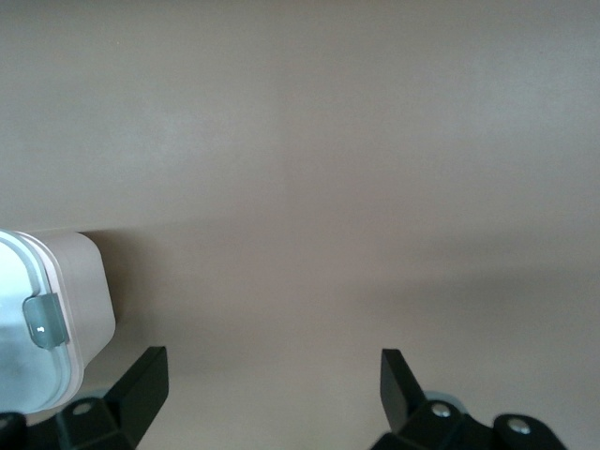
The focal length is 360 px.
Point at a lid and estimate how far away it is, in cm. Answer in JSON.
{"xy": [34, 355], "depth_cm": 44.0}
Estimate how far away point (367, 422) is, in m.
0.61
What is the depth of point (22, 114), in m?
0.55
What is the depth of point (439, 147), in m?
0.54
